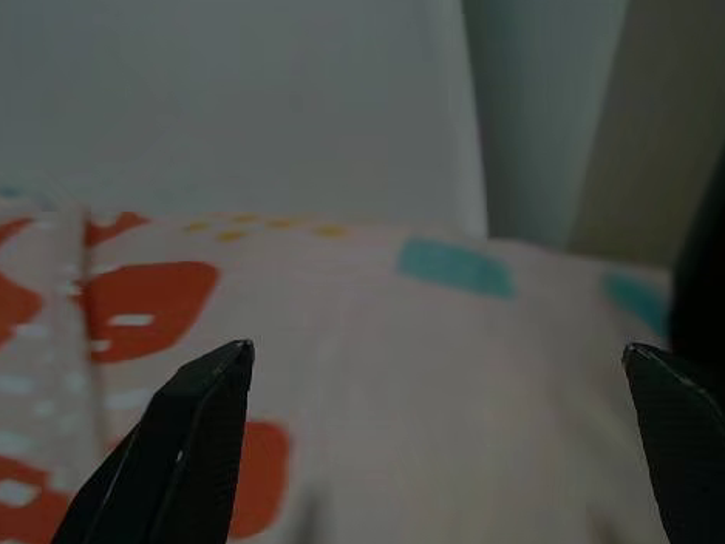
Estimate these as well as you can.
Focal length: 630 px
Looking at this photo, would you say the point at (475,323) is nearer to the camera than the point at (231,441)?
No.
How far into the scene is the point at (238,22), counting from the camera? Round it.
About 17 inches.
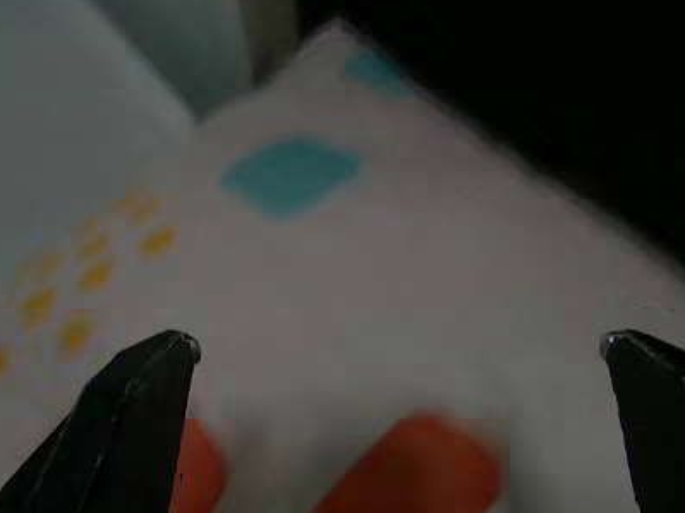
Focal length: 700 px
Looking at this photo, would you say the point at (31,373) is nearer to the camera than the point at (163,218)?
Yes.
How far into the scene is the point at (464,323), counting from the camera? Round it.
About 10 inches.
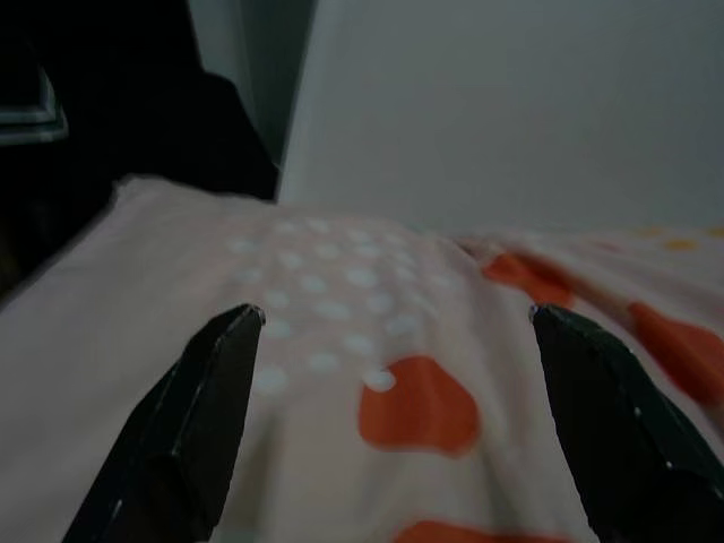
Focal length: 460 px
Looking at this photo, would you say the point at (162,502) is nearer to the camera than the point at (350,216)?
Yes.
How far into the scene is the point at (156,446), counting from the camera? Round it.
About 3 inches.
